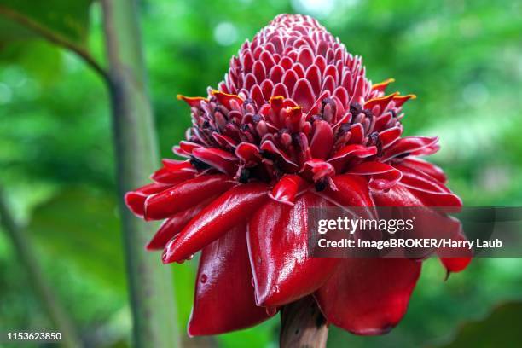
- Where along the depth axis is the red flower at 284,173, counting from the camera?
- ~14.3 inches.
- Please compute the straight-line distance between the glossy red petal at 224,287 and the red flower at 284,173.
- ~2.2 inches.
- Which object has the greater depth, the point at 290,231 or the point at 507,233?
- The point at 507,233.
